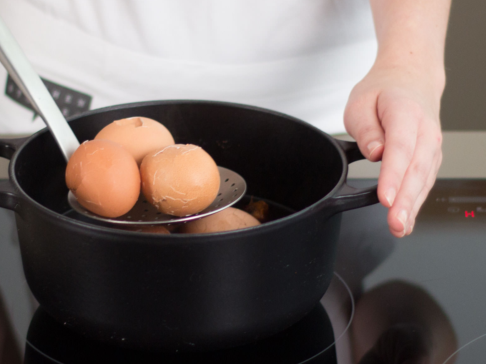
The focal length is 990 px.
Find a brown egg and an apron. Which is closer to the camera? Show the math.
Brown egg: at (221, 222), depth ≈ 66.4 cm
Apron: at (148, 72), depth ≈ 93.2 cm
Comparison: 66.4 < 93.2
Closer to the camera: brown egg
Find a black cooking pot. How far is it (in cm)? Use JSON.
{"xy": [182, 264], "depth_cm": 53.9}
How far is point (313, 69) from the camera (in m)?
0.937
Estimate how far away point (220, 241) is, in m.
0.535
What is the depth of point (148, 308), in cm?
55.6
